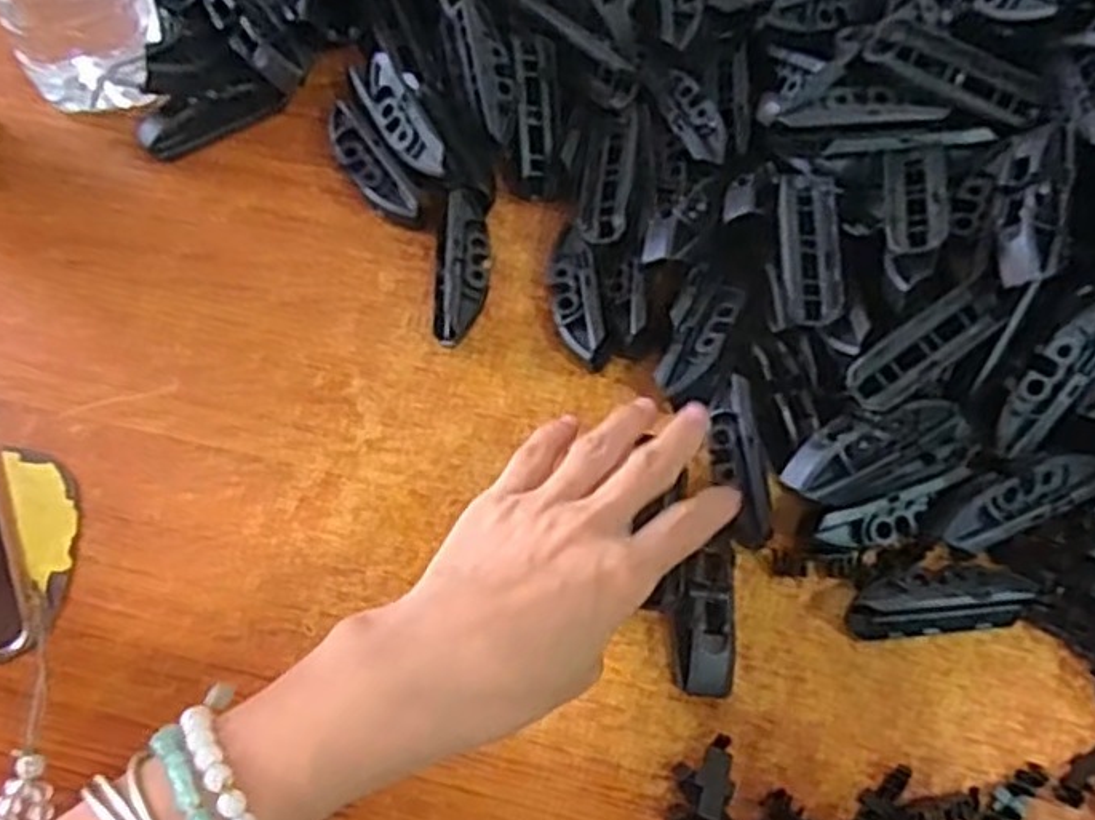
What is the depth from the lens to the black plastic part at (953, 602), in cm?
36.5
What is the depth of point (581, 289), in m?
0.402
